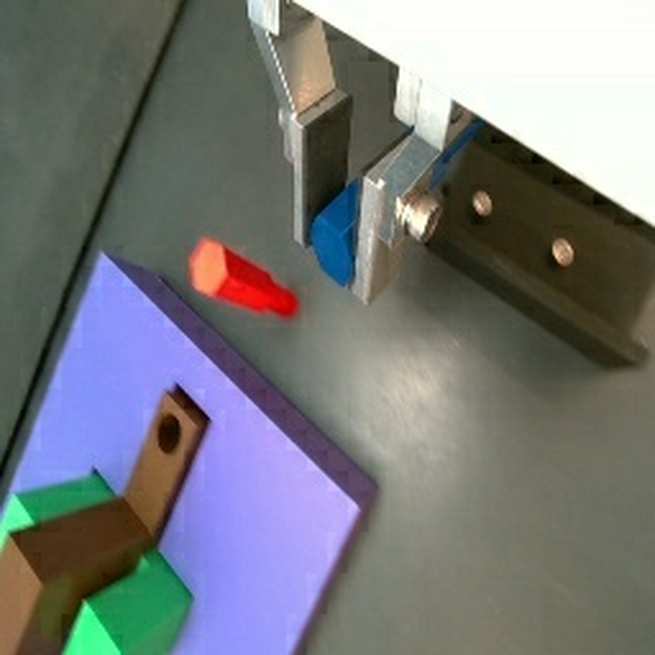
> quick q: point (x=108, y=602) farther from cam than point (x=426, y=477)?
No
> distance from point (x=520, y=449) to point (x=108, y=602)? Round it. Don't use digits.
Twenty-four centimetres
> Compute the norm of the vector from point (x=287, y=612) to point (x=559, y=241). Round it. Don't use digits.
Twenty-two centimetres
